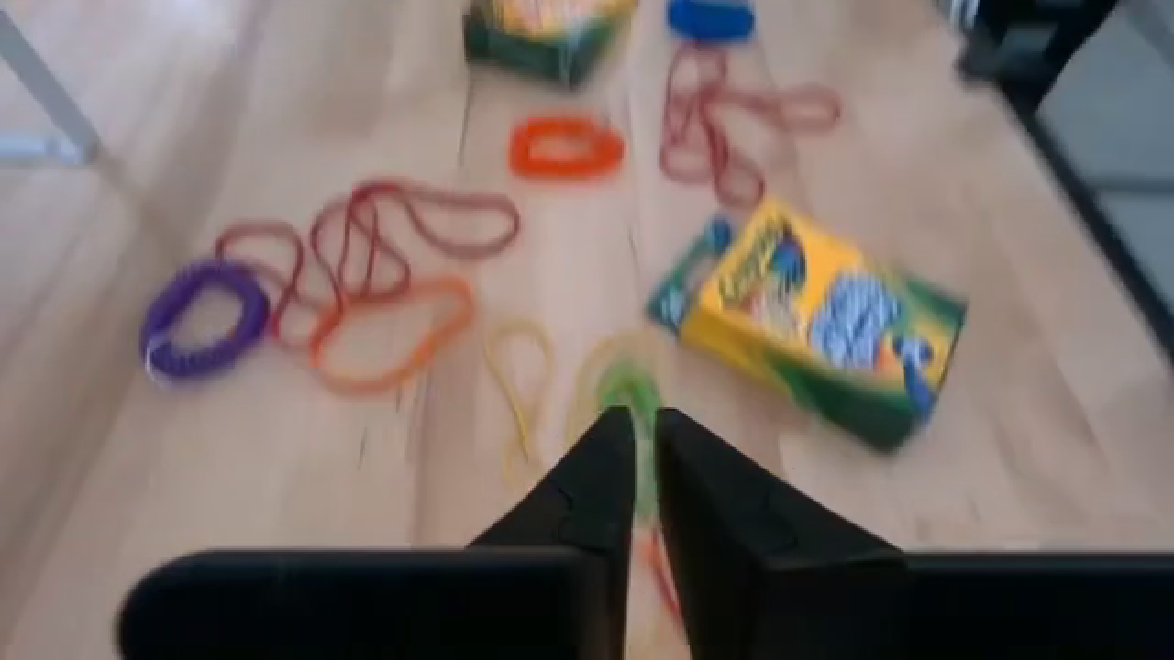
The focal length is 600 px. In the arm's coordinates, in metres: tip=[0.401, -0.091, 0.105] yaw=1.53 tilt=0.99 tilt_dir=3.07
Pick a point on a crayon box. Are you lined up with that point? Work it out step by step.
Crayon box: at (826, 321)
Where the gripper would land if it went straight down: (608, 592)
Gap right in the picture ≈ 0.088 m
Gap up in the picture ≈ 0.097 m
Picture right, in the arm's axes = (cos(yaw), sin(yaw)) = (cos(1.53), sin(1.53)) = (0.041, 0.999)
Picture up, in the arm's axes = (-sin(yaw), cos(yaw)) = (-0.999, 0.041)
Move = gap right × picture right + gap up × picture up = 0.088 × (0.041, 0.999) + 0.097 × (-0.999, 0.041) = (-0.093, 0.092) m
Target = tip + move = (0.401, -0.091) + (-0.093, 0.092) = (0.308, 0.001) m
Distance to move = √((-0.093)² + 0.092²) = 0.131 m
Lined up (within 0.02 m)? 0.131 ≥ 0.02, so no
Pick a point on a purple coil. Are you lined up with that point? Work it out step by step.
Purple coil: at (180, 365)
Where the gripper would land if it went straight down: (608, 592)
Gap right in the picture ≈ -0.166 m
Gap up in the picture ≈ 0.077 m
Picture right, in the arm's axes = (cos(yaw), sin(yaw)) = (cos(1.53), sin(1.53)) = (0.041, 0.999)
Picture up, in the arm's axes = (-sin(yaw), cos(yaw)) = (-0.999, 0.041)
Move = gap right × picture right + gap up × picture up = -0.166 × (0.041, 0.999) + 0.077 × (-0.999, 0.041) = (-0.084, -0.163) m
Target = tip + move = (0.401, -0.091) + (-0.084, -0.163) = (0.317, -0.254) m
Distance to move = √((-0.084)² + (-0.163)²) = 0.183 m
Lined up (within 0.02 m)? 0.183 ≥ 0.02, so no
